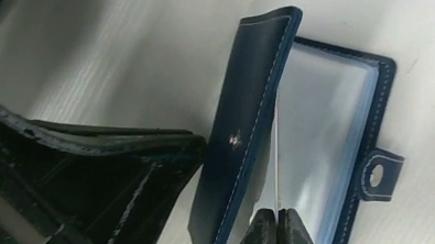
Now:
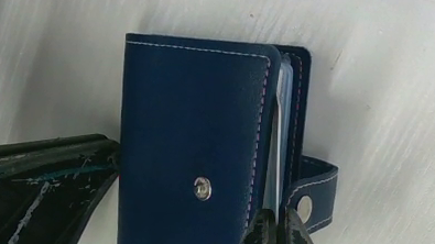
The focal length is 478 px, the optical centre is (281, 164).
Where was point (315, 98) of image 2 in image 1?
[392, 95]
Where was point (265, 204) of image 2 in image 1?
moved
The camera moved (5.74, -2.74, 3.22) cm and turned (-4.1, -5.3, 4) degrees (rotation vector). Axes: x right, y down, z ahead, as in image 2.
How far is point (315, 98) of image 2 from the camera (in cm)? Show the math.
In image 1: (392, 95)
Lens distortion: small
With the camera's turn undone = (392, 95) rotated by (4.1, 5.3, -4) degrees = (435, 48)
Disparity in x = 435 - 315 = 120 px
Pixels from centre = 435 - 281 = 154 px
Depth = (focal length * move right - pixels from centre * move ahead) / disparity = (478 * 5.74 - 154 * 3.22) / 120 = (2743.72 - 495.88) / 120 = 2247.84 / 120 = 18.7 cm
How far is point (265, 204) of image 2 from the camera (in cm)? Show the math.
In image 1: it moved, so can't triangulate
Depth ~ 15.9 cm
